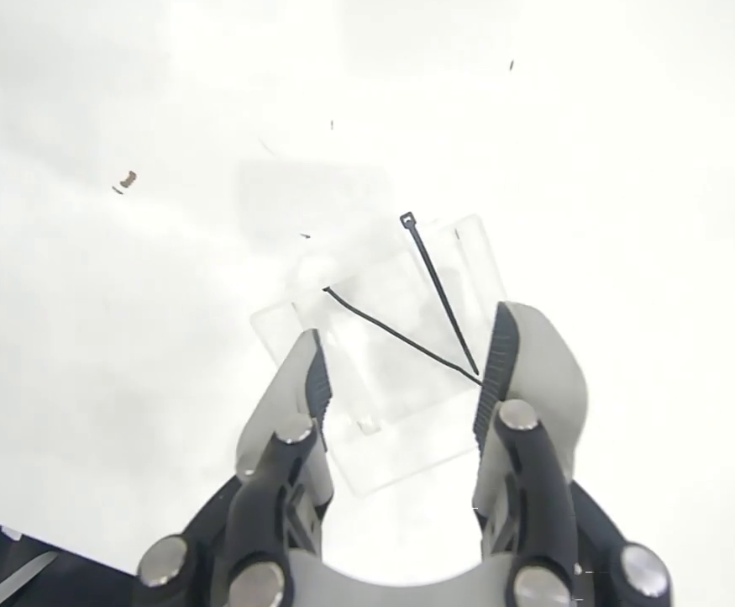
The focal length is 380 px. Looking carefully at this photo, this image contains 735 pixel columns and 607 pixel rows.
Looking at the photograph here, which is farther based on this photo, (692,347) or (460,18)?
(692,347)

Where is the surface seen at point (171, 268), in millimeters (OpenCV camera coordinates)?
(-89, -15, 184)

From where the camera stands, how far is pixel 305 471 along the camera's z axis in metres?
0.079

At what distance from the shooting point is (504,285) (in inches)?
7.03

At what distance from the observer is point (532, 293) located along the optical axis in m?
0.179

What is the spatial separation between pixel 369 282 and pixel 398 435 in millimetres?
85

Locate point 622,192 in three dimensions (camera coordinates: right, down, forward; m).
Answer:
(0.119, -0.051, 0.166)

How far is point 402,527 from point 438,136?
0.698 feet

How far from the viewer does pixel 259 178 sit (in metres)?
0.173

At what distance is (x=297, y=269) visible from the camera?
18.2cm

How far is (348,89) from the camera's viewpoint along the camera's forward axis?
0.536 ft

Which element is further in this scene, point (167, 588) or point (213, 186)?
point (213, 186)

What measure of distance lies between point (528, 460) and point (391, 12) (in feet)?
0.559

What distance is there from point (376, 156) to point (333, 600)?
0.517 feet

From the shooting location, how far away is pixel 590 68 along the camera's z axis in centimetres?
15.6

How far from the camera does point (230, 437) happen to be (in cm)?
20.4

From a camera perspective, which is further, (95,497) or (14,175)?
(95,497)

